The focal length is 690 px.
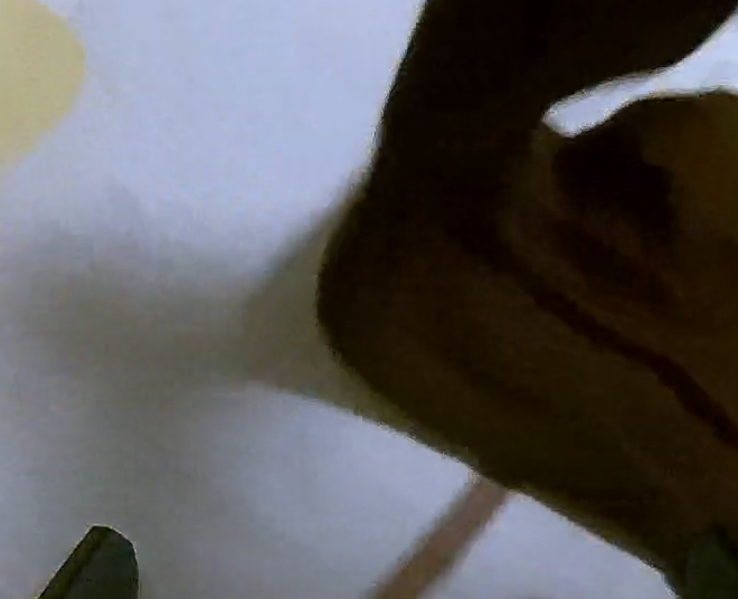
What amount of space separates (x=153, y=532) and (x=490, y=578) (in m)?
0.06

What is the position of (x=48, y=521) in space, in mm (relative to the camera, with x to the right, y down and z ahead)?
(-59, 39, 110)

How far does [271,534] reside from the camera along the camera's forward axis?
0.389 feet

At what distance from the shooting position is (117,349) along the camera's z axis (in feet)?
0.43

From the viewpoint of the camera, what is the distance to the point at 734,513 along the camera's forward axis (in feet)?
0.43

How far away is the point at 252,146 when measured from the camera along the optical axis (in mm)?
169

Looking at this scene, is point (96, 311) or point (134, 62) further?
point (134, 62)

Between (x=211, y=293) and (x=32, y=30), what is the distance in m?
0.11

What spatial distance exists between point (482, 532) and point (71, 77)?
156mm

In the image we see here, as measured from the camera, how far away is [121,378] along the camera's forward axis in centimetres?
12.8

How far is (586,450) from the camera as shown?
0.435 ft

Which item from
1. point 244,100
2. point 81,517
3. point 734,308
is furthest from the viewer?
point 244,100

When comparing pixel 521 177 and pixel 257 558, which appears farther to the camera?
pixel 521 177

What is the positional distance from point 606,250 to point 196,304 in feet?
0.31

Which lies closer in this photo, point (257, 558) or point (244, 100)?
point (257, 558)

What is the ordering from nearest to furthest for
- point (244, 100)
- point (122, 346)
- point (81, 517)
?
point (81, 517) → point (122, 346) → point (244, 100)

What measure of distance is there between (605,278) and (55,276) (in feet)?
0.40

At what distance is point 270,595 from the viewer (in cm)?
11.2

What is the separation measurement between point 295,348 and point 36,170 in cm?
7.9

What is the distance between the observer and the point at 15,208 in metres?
0.14

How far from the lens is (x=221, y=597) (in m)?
0.11

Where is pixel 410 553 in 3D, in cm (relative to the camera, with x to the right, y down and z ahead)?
(0.8, 4.7, 12.2)

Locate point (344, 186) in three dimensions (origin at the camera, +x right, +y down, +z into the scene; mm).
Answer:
(-6, -28, 168)
